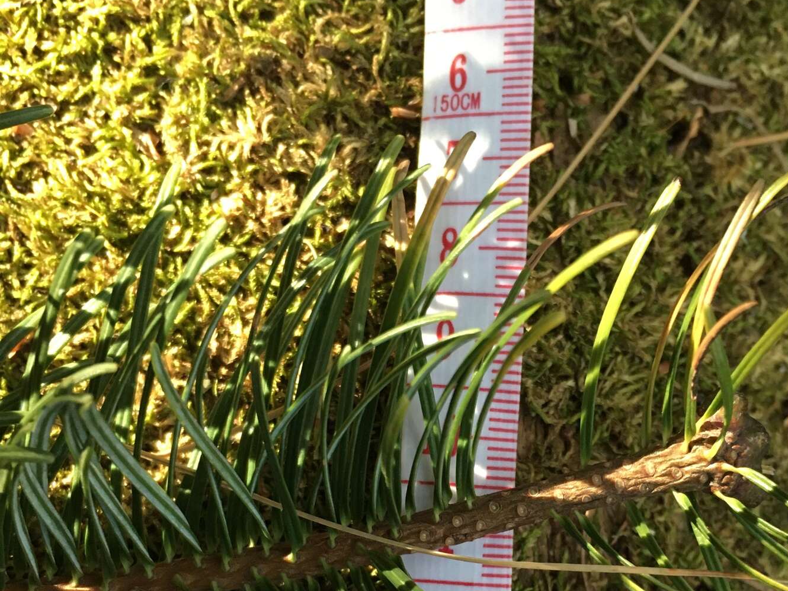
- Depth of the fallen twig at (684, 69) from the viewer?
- 15.4 cm
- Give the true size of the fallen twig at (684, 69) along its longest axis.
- 1.3 cm
